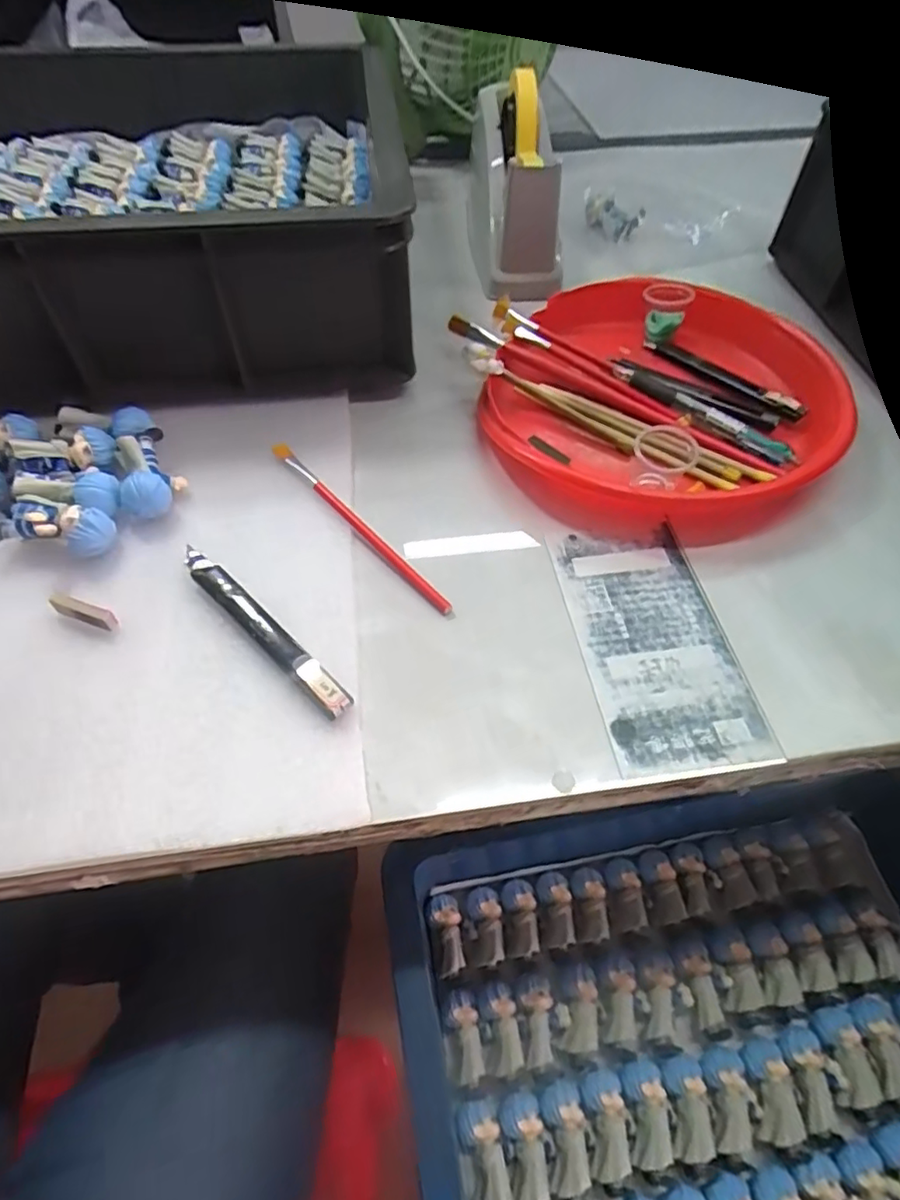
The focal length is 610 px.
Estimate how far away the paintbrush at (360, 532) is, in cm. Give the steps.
Edges: (274, 445), (451, 615)
Actual size across the line of sight ~ 14.8 cm
Size in pixels = sqrt((451 - 274)**2 + (615 - 445)**2) = 245 px
Depth = focal length * actual size / size in pixels = 610 * 14.8 / 245 = 36.8 cm
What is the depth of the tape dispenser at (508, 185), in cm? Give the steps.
Edges: (514, 68), (519, 302)
Actual size across the line of sight ~ 21.3 cm
Size in pixels = sqrt((519 - 514)**2 + (302 - 68)**2) = 234 px
Depth = focal length * actual size / size in pixels = 610 * 21.3 / 234 = 55.5 cm
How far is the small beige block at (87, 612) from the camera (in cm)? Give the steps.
Edges: (49, 599), (118, 625)
Actual size across the line of sight ~ 3.9 cm
Size in pixels = sqrt((118 - 49)**2 + (625 - 599)**2) = 74 px
Depth = focal length * actual size / size in pixels = 610 * 3.9 / 74 = 32.1 cm
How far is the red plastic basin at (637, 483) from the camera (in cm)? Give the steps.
Edges: (476, 414), (859, 414)
Actual size across the line of sight ~ 27.0 cm
Size in pixels = 859 - 476 = 383 px
Depth = focal length * actual size / size in pixels = 610 * 27.0 / 383 = 43.0 cm
